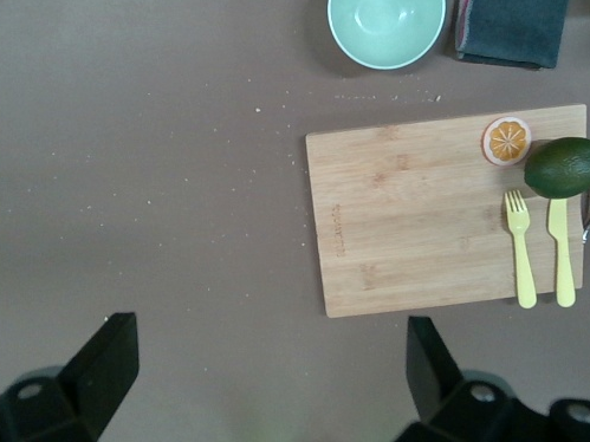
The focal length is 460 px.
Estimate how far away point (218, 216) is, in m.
0.56
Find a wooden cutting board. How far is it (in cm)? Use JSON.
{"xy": [407, 196], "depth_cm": 54.7}
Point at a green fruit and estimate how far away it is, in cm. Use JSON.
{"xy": [568, 164], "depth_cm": 48.2}
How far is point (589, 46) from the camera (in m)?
0.53
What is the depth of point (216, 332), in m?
0.60
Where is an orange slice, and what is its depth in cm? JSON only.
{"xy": [507, 137], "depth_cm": 52.8}
